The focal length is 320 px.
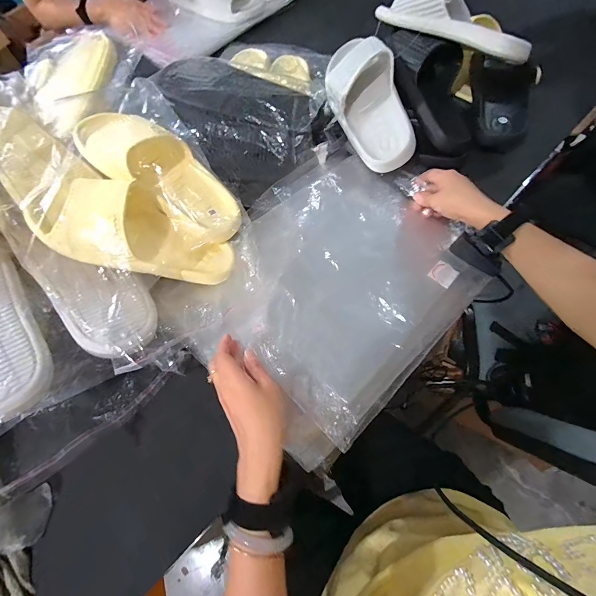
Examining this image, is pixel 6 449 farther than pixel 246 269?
No

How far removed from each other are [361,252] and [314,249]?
0.220 ft

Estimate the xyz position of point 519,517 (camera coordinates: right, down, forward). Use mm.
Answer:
(703, 696, 1020)

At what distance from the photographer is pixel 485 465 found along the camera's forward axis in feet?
3.541

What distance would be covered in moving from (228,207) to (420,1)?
456 mm

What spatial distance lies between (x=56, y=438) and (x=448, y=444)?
1160mm

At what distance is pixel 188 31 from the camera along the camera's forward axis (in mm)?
715

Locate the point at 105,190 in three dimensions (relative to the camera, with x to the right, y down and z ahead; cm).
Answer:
(-23.0, -12.9, 38.4)

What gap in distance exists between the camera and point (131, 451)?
377 mm

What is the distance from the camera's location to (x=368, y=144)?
51.2 centimetres

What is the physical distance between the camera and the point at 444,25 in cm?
49.8

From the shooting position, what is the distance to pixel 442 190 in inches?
17.69

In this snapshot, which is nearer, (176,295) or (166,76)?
(176,295)

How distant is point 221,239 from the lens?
1.425 feet

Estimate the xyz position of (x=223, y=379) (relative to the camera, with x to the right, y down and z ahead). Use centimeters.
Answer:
(-8.0, 8.7, 34.2)

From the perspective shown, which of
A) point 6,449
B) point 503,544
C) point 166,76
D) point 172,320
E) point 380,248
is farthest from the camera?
point 166,76

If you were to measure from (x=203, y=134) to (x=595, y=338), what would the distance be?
0.568m

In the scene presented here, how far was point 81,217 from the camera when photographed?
0.370m

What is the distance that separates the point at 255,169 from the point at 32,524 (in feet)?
1.714

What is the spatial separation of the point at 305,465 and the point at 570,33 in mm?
1065

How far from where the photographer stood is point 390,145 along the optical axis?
49.2 cm

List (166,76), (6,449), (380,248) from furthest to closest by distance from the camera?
(166,76)
(380,248)
(6,449)

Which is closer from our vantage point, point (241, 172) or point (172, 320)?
point (172, 320)
